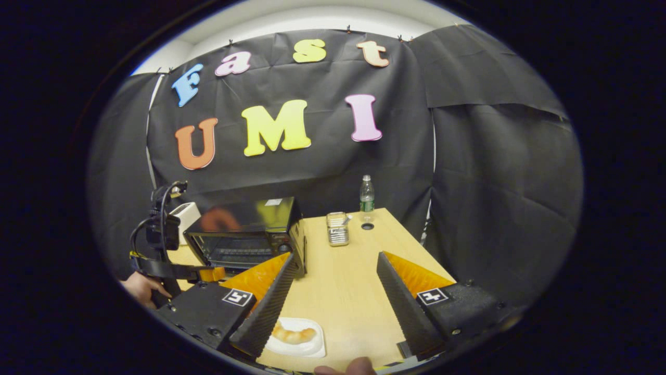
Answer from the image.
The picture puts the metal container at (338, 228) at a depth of 578 mm.
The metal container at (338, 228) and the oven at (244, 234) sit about 330 mm from each other.
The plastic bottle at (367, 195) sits 698 mm from the camera.
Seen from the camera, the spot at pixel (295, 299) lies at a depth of 331 mm.
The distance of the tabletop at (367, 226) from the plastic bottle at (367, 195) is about 148 mm.
